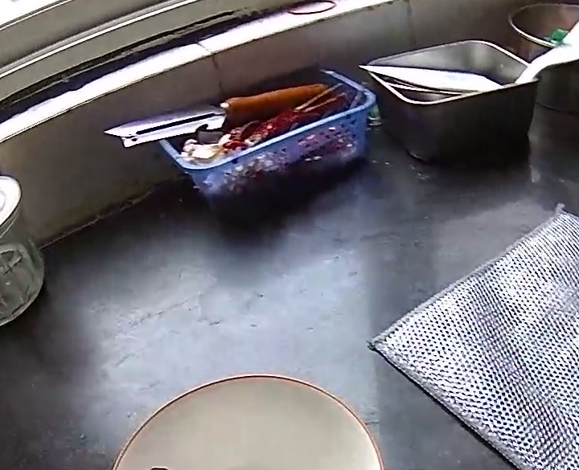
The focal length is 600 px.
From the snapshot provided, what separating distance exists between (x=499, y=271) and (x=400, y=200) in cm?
10.7

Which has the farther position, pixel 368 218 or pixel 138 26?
pixel 138 26

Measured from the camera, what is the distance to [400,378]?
325mm

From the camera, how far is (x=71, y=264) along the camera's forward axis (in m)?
0.46

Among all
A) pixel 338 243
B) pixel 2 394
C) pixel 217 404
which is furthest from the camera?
pixel 338 243

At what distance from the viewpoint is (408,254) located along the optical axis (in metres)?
0.41

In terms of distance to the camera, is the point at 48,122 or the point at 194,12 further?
the point at 194,12

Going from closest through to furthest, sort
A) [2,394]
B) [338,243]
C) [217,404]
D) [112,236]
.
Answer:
[217,404] < [2,394] < [338,243] < [112,236]

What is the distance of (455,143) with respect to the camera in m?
0.48

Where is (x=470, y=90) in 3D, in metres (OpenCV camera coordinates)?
(0.148, -0.124, 0.476)

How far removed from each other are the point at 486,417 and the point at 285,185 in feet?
0.81

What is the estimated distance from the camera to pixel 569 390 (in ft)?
0.96

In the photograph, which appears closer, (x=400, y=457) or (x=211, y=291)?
(x=400, y=457)

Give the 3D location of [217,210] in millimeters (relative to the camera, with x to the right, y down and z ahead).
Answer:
(-55, -20, 461)

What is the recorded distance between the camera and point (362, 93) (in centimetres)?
47.9

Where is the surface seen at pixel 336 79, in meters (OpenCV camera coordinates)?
(0.040, -0.135, 0.510)

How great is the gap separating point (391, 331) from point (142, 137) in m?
0.25

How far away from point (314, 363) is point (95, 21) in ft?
1.25

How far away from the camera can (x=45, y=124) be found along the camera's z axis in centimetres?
45.3

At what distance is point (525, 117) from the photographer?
48.4 centimetres

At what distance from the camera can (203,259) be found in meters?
0.43

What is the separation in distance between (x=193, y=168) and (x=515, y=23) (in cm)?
36.7

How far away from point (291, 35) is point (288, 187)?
145 millimetres
